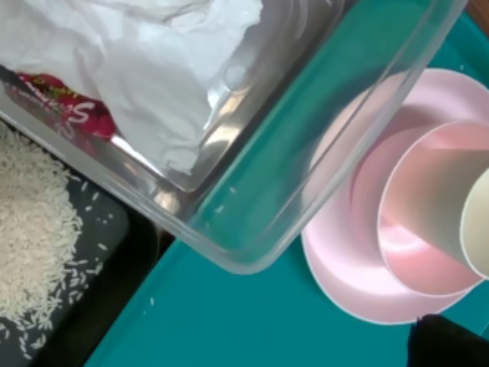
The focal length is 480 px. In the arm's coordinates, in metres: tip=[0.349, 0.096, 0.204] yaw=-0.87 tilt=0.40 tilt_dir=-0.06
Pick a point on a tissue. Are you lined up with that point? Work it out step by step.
Tissue: pixel (97, 2)
Going straight down, the gripper lands at: (103, 193)
Error right in the image ≈ 0.003 m
Error up in the image ≈ 0.085 m
Image right, in the arm's axes = (cos(yaw), sin(yaw)) = (cos(-0.87), sin(-0.87)) = (0.645, -0.764)
Image up, in the arm's axes = (-sin(yaw), cos(yaw)) = (0.764, 0.645)
Move = error right × image right + error up × image up = 0.003 × (0.645, -0.764) + 0.085 × (0.764, 0.645) = (0.067, 0.053) m
New position = tip + move = (0.349, 0.096) + (0.067, 0.053) = (0.416, 0.149) m
Length of the move = √(0.067² + 0.053²) = 0.085 m
Lined up (within 0.02 m)? 0.085 ≥ 0.02, so no
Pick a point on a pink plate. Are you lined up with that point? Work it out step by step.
Pink plate: pixel (448, 98)
Going straight down, the gripper lands at: (103, 193)
Error right in the image ≈ 0.255 m
Error up in the image ≈ 0.039 m
Image right, in the arm's axes = (cos(yaw), sin(yaw)) = (cos(-0.87), sin(-0.87)) = (0.645, -0.764)
Image up, in the arm's axes = (-sin(yaw), cos(yaw)) = (0.764, 0.645)
Move = error right × image right + error up × image up = 0.255 × (0.645, -0.764) + 0.039 × (0.764, 0.645) = (0.194, -0.170) m
New position = tip + move = (0.349, 0.096) + (0.194, -0.170) = (0.543, -0.074) m
Length of the move = √(0.194² + (-0.170)²) = 0.258 m
Lined up (within 0.02 m)? 0.258 ≥ 0.02, so no
